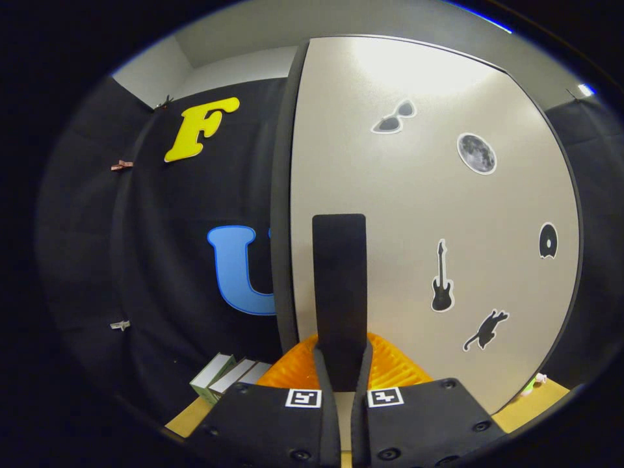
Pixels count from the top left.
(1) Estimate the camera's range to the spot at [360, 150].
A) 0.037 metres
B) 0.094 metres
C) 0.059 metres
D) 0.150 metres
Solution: D)
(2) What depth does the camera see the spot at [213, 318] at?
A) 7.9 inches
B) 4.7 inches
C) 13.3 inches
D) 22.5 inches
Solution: D)
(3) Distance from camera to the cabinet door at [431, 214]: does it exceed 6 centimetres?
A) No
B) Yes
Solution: B)
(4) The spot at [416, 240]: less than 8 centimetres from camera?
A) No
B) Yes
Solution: A)
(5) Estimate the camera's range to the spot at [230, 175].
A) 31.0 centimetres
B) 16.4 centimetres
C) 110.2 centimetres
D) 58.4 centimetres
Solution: D)
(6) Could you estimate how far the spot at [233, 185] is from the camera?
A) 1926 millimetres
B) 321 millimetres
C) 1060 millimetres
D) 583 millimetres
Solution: D)
